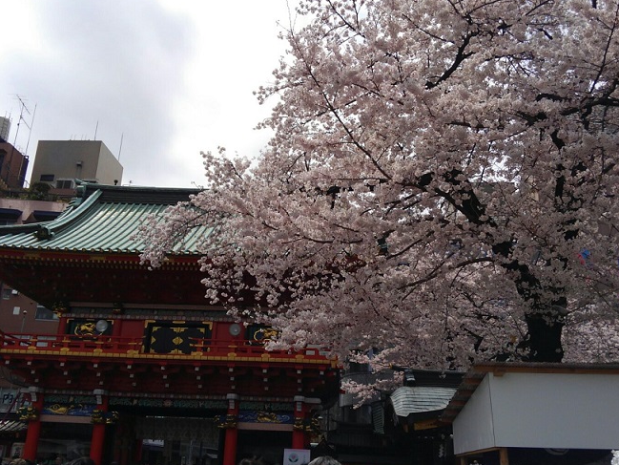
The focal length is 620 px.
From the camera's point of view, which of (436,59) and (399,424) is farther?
(399,424)

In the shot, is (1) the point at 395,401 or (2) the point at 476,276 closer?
(2) the point at 476,276

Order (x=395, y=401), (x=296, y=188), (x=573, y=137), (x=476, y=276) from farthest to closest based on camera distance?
1. (x=395, y=401)
2. (x=476, y=276)
3. (x=296, y=188)
4. (x=573, y=137)

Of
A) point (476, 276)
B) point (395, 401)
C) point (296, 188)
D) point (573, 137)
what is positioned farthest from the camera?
point (395, 401)

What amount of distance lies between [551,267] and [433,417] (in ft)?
17.1

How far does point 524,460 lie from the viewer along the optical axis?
34.6ft

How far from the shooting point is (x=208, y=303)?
16181 mm

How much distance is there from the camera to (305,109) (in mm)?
9990

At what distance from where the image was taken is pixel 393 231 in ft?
34.1

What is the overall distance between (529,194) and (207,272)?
8.14 m

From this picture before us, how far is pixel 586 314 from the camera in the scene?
35.3 feet

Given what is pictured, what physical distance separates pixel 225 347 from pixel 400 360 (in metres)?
4.25

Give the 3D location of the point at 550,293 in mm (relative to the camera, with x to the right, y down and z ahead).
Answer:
(3692, 934, 9416)

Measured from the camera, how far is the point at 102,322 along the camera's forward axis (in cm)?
1648

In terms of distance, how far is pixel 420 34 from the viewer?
31.9 ft

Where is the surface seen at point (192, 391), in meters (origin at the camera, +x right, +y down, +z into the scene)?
(-3.00, 4.04, 15.88)

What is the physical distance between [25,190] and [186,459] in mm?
23946

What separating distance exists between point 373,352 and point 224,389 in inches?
479

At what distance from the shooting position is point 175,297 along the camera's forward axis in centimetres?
1632

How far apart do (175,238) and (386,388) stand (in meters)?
9.82

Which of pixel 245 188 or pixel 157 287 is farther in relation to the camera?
pixel 157 287

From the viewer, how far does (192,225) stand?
41.0ft

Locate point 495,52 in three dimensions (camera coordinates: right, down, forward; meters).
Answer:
(2.81, -2.72, 9.29)
